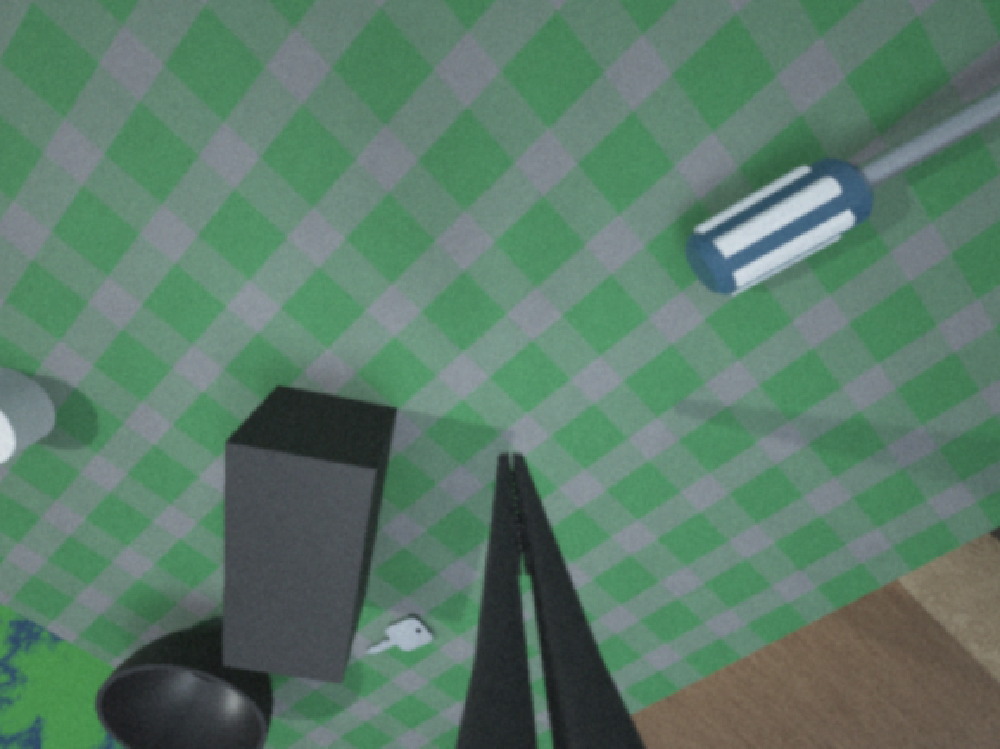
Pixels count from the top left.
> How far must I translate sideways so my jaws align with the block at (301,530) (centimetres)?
The off-center distance of the block at (301,530) from the gripper centerline is 7.9cm left.
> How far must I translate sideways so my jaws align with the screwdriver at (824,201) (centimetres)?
The off-center distance of the screwdriver at (824,201) from the gripper centerline is 10.2cm right.
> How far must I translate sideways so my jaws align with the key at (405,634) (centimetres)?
The off-center distance of the key at (405,634) from the gripper centerline is 5.0cm left.
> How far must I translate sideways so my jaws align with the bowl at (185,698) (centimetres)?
The off-center distance of the bowl at (185,698) from the gripper centerline is 18.3cm left.
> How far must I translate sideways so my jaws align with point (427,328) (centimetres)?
The off-center distance of point (427,328) from the gripper centerline is 3.1cm left.
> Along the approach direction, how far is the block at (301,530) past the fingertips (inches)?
The forward distance from the fingertips along the gripper's pointing direction to the block at (301,530) is 0.7in.
